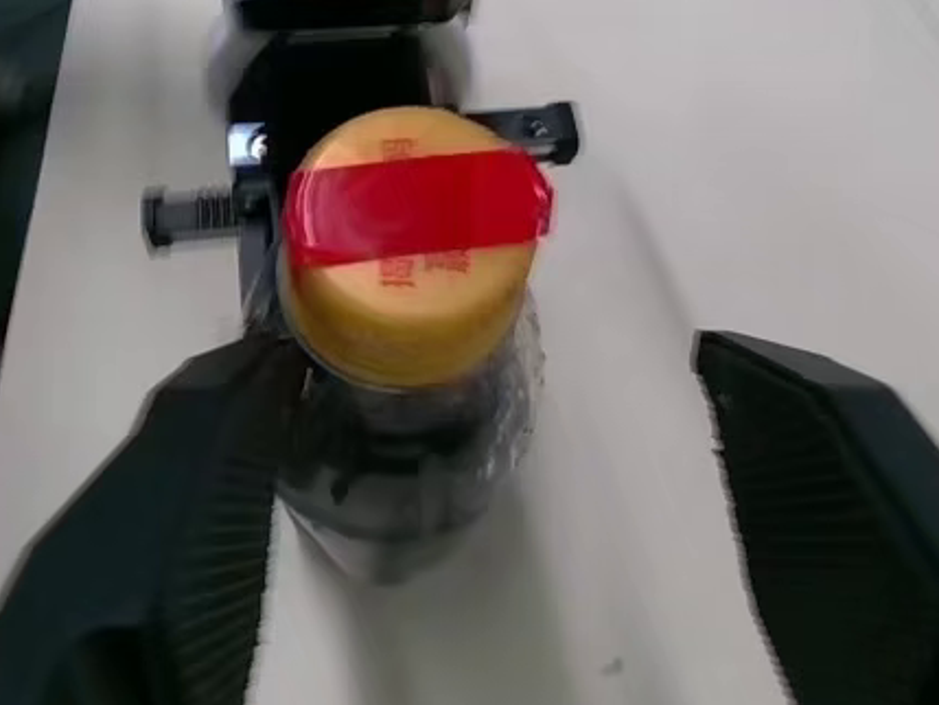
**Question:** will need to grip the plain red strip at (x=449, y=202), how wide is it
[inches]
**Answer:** That'd be about 0.5 in.

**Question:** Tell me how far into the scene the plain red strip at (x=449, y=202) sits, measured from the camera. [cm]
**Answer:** The depth is 9.9 cm.

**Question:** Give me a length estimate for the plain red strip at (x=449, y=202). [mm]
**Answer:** Somewhere around 31 mm.

